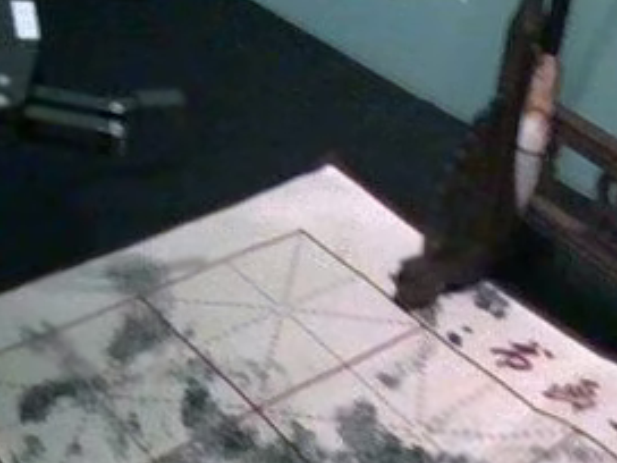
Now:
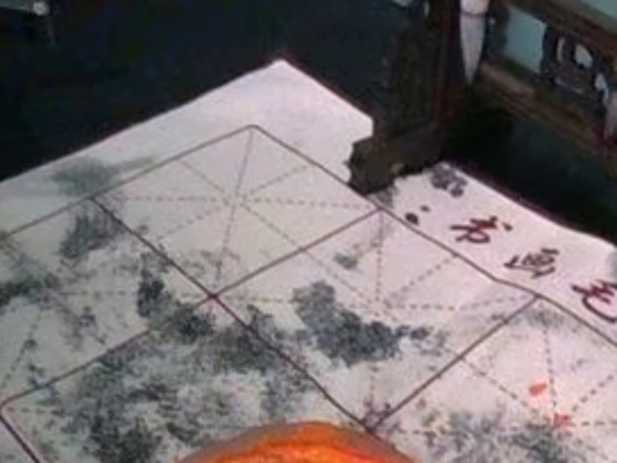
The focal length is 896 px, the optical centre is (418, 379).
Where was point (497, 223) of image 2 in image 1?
[538, 350]
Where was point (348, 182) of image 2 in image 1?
[393, 297]
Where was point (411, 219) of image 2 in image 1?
[454, 339]
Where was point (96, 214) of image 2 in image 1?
[145, 314]
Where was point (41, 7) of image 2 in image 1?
[117, 128]
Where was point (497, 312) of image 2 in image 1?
[537, 444]
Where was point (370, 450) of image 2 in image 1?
out of view
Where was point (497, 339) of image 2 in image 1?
out of view
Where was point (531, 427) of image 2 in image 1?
out of view
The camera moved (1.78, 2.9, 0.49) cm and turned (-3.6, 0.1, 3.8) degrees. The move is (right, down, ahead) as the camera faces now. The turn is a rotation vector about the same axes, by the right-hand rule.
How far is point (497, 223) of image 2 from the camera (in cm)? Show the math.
In image 1: (538, 350)
Lens distortion: small
Corrected for the turn = (538, 350) rotated by (3.6, -0.1, -3.8) degrees = (533, 286)
Shift in y = 286 - 223 = 63 px
Pixels from centre = 286 - 379 = -93 px
Depth = (focal length * move down - pixels from centre * move ahead) / shift = (896 * 2.9 - (-93) * 0.49) / 63 = (2598.4 - (-45.57)) / 63 = 2643.97 / 63 = 42.0 cm
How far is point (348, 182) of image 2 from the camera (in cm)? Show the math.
In image 1: (393, 297)
Lens distortion: small
Corrected for the turn = (393, 297) rotated by (3.6, -0.1, -3.8) degrees = (384, 242)
Shift in y = 242 - 182 = 60 px
Pixels from centre = 242 - 379 = -137 px
Depth = (focal length * move down - pixels from centre * move ahead) / shift = (896 * 2.9 - (-137) * 0.49) / 60 = (2598.4 - (-67.13)) / 60 = 2665.53 / 60 = 44.4 cm
